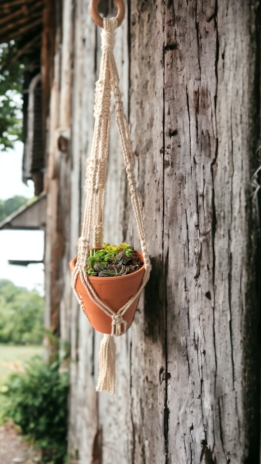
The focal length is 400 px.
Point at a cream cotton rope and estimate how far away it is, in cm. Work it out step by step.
Position in the image: (99, 201)
Edge pixels: (107, 20), (107, 390)
Apparent span = 390 - 20 = 370 px
Real span ≈ 62.2 cm
Depth = focal length · real span / apparent span = 400 · 62.2 / 370 = 67.2 cm
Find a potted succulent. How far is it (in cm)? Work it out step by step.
Position in the image: (111, 282)
Edge pixels: (99, 331), (121, 243)
Apparent span = √((121 - 99)² + (331 - 243)²) = 91 px
Real span ≈ 15.0 cm
Depth = focal length · real span / apparent span = 400 · 15.0 / 91 = 65.9 cm
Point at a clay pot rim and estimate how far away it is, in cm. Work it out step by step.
Position in the image: (108, 278)
Edge pixels: (70, 267), (142, 269)
Apparent span = √((142 - 70)² + (269 - 267)²) = 72 px
Real span ≈ 11.3 cm
Depth = focal length · real span / apparent span = 400 · 11.3 / 72 = 62.8 cm
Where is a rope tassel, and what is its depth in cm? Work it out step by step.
Position in the image: (106, 365)
Edge pixels: (106, 391), (107, 333)
Apparent span = √((107 - 106)² + (391 - 333)²) = 58 px
Real span ≈ 10.0 cm
Depth = focal length · real span / apparent span = 400 · 10.0 / 58 = 69.0 cm
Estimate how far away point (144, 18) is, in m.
0.78
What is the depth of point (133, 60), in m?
0.82
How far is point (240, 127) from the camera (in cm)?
73.5
